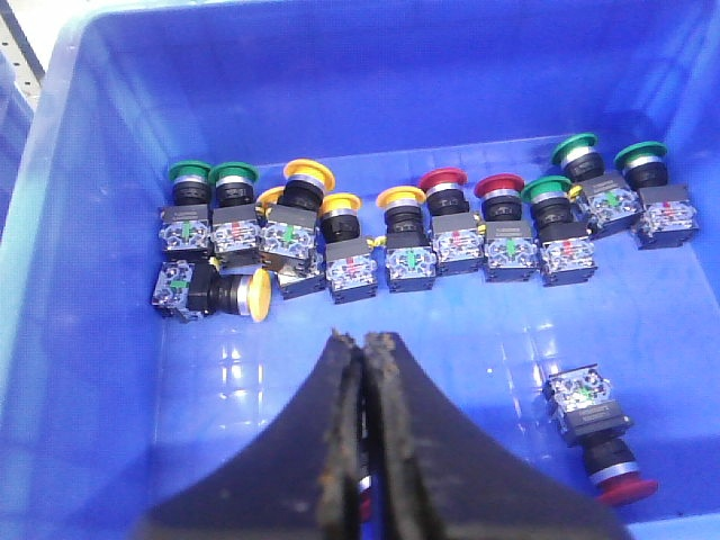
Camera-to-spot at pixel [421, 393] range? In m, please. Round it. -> roughly 0.09 m
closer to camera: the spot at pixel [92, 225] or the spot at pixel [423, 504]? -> the spot at pixel [423, 504]
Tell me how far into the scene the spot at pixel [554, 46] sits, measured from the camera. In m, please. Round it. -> roughly 0.39 m
